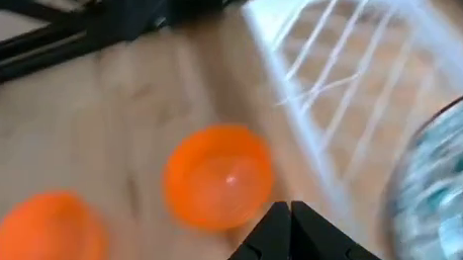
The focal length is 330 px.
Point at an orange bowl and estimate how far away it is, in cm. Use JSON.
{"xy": [217, 181], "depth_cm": 39.4}
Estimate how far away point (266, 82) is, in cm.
45.2
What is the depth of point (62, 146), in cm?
46.1
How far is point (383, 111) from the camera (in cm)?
40.5
